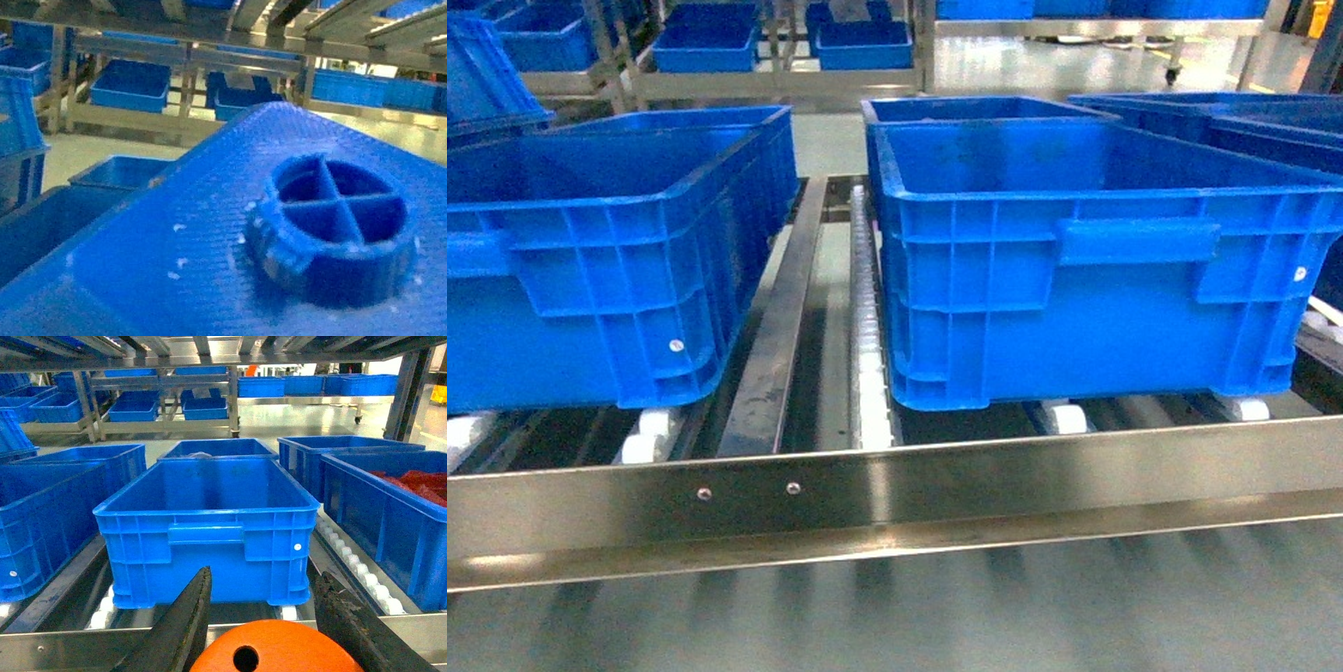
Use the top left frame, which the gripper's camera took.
how far apart the surface at (213, 312) and the surface at (90, 333)
1.7 centimeters
how far apart the surface at (278, 174) and the surface at (443, 260)
1: 5.9 centimeters
2: 3.0 centimeters
2
how far apart the surface at (345, 295) and the surface at (265, 185)
1: 1.1 centimeters
2: 5.0 centimeters
3: 2.3 centimeters
3
What depth would a depth sensor at the camera report for the surface at (265, 185)?
1: 3.9 centimeters
2: 39.1 centimeters
3: 8.4 centimeters
4: 18.2 centimeters
3
distance from camera to the surface at (278, 174)?
1: 4.8 centimeters
2: 8.6 centimeters
3: 26.8 centimeters
4: 15.1 centimeters
2
